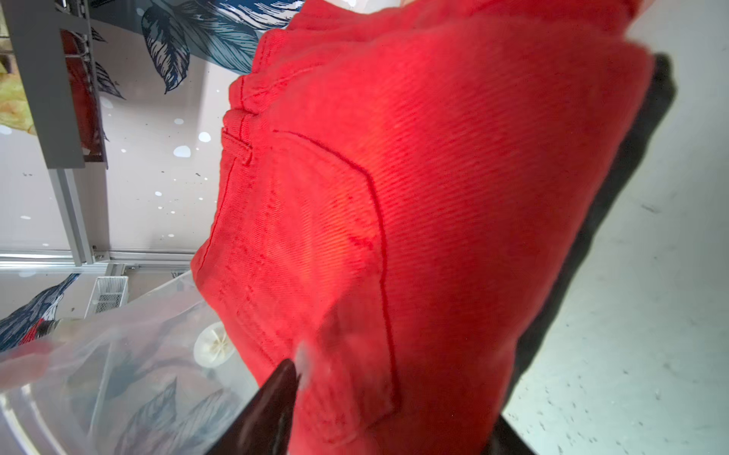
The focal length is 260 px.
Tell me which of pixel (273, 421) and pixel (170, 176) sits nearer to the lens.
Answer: Pixel (273, 421) is closest.
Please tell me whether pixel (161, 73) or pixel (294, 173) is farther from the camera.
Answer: That would be pixel (161, 73).
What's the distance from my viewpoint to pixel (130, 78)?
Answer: It's roughly 45.2 centimetres from the lens.
